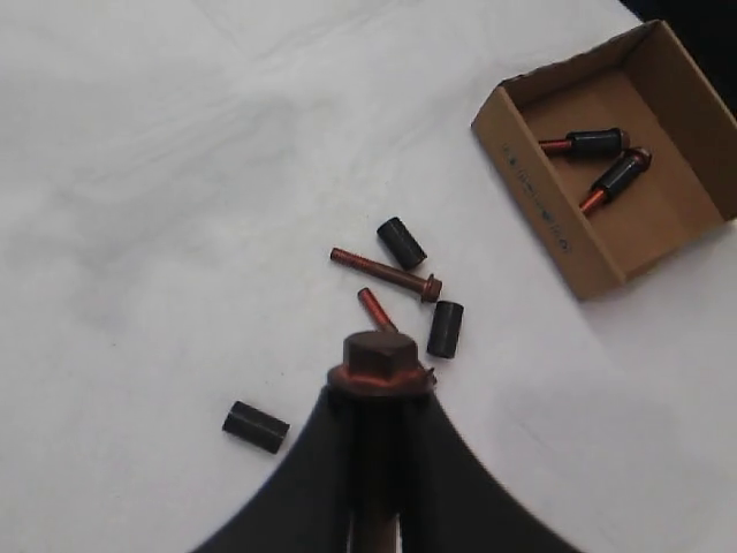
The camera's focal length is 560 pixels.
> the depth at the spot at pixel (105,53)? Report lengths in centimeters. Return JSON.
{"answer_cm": 37.8}
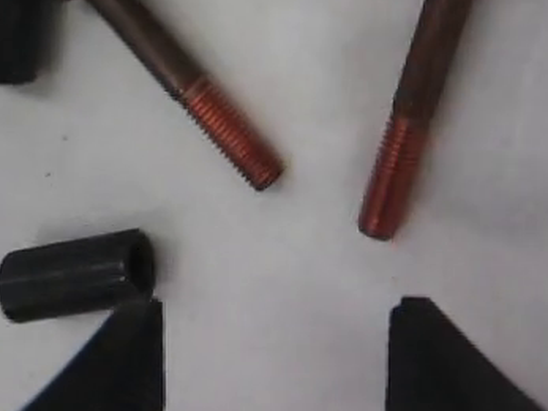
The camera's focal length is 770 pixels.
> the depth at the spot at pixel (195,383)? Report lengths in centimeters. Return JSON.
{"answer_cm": 19.8}
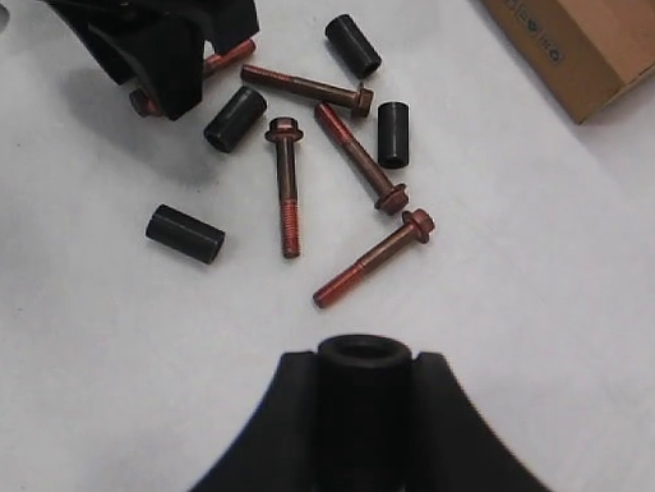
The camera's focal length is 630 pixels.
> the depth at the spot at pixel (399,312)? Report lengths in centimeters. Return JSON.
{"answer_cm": 32.6}
